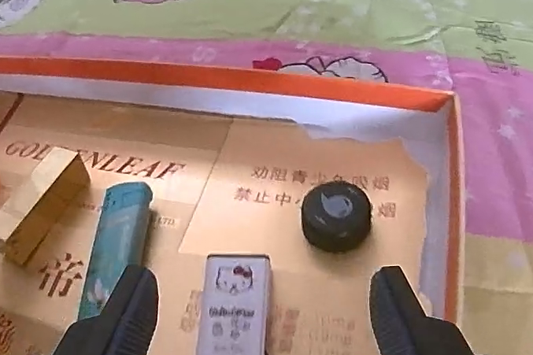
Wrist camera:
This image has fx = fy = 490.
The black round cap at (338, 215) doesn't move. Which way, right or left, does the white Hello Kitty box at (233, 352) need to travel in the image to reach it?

right

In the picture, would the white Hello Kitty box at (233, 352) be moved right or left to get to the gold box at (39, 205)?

left

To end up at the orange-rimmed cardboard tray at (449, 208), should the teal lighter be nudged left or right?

right

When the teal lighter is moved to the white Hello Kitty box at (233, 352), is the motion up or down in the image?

down

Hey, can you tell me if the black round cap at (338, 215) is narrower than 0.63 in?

No.

